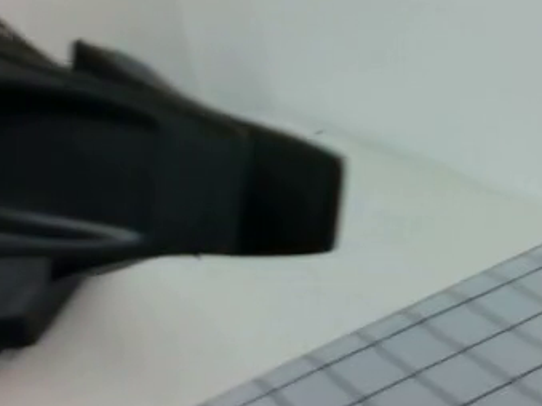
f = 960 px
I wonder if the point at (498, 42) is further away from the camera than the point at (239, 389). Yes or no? yes
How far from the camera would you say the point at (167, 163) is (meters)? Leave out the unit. 0.162
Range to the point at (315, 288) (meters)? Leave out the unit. 0.690
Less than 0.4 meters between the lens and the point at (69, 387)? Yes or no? no
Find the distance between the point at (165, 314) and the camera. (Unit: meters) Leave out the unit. 0.697
